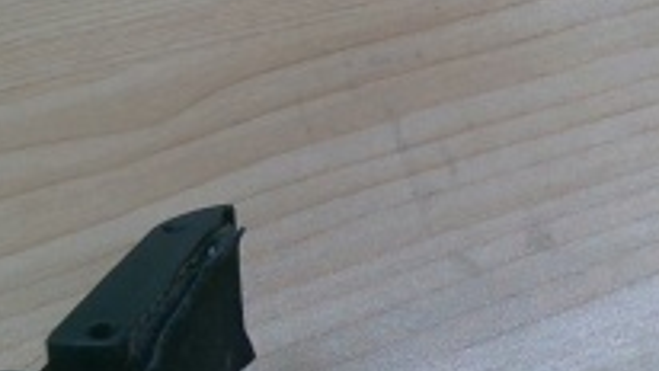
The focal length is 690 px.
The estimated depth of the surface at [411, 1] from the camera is 0.17 m.
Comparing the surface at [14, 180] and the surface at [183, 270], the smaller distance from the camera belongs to the surface at [183, 270].
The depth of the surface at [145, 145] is 0.16 m.
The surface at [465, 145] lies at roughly 0.15 m from the camera.
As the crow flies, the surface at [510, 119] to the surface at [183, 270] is 0.09 m.
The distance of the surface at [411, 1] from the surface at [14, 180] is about 0.10 m.
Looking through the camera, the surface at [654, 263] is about 0.13 m away.
